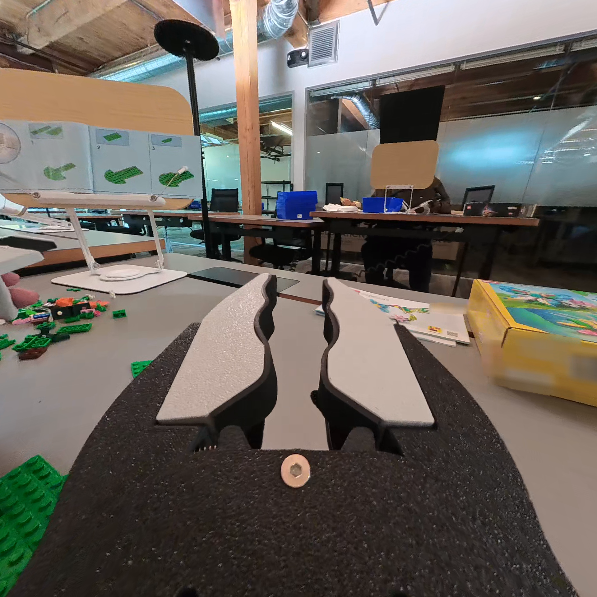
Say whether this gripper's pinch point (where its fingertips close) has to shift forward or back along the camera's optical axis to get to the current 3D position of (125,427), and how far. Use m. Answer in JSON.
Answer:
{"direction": "back", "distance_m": 0.083}

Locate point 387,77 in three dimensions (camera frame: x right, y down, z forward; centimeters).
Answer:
(111.1, -274.2, 311.4)

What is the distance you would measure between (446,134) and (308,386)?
3.871 metres

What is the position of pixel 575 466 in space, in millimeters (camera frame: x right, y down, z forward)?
(188, 115, 170)

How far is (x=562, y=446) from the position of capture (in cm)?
18.5

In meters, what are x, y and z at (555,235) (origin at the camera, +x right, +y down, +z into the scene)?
(2.930, -0.722, 2.859)

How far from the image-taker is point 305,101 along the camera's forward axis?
3.551 meters

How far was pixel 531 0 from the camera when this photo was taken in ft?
7.802

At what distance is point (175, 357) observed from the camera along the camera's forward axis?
0.079 meters

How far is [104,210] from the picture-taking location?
3664 mm

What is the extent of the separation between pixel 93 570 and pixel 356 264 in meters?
3.562

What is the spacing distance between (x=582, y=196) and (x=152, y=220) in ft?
13.268

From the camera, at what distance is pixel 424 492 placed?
0.047 metres

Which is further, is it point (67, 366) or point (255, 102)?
point (255, 102)

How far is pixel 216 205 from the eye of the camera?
3.510 m

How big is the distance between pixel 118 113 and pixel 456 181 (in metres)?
3.651

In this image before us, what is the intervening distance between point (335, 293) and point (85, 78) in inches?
26.64

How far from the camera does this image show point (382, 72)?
306.6 centimetres

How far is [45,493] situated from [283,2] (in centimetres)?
356.6

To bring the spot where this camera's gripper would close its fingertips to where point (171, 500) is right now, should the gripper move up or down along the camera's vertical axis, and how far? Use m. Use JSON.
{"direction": "down", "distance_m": 0.046}

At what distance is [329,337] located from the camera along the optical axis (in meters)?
0.100

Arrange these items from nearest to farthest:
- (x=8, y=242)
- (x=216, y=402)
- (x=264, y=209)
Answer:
(x=216, y=402) < (x=8, y=242) < (x=264, y=209)

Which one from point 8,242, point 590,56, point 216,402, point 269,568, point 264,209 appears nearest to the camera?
point 269,568

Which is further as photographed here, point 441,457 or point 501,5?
point 501,5

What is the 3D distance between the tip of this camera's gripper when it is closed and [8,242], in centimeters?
21.2

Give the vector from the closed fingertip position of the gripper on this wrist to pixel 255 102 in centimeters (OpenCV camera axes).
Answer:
(-45.9, -206.1, 250.3)

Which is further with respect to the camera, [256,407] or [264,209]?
[264,209]
